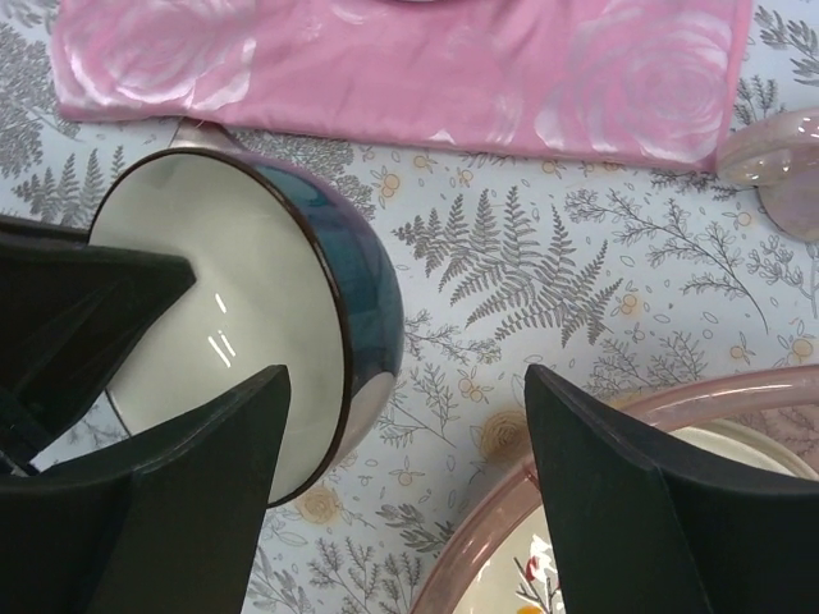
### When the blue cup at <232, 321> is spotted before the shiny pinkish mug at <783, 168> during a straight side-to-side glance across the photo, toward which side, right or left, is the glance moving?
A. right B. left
A.

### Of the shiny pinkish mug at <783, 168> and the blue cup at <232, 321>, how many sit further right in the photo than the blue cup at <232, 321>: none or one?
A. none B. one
B.

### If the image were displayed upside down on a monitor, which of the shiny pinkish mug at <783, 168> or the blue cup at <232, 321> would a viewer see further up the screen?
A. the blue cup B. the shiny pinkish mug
A.

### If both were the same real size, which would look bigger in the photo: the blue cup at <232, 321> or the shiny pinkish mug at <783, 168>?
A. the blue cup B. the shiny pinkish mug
A.

